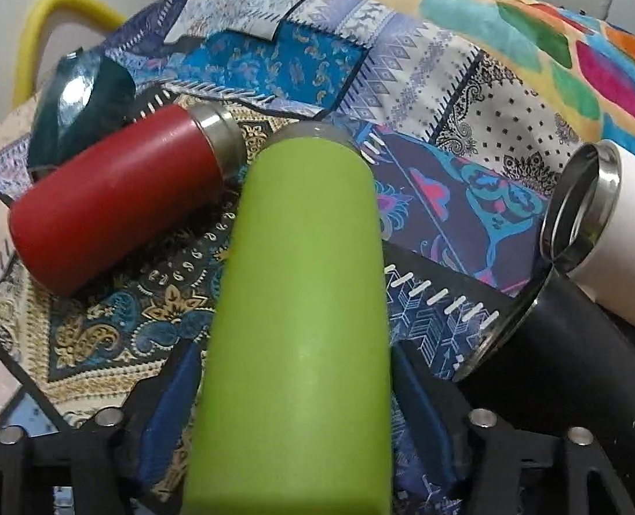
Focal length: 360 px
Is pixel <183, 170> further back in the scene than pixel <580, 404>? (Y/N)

Y.

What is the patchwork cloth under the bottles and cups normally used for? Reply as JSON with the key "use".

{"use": "covering a bed or other furniture"}

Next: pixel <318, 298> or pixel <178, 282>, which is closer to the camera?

Pixel <318, 298>.

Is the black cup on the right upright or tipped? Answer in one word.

Tipped

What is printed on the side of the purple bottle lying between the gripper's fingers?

The bottle between the gripper's fingers is plain lime green, not purple, and no print is visible on it.

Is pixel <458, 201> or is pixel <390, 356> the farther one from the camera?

Pixel <458, 201>.

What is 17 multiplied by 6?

It's 102

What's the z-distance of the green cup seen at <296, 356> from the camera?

9.1cm.

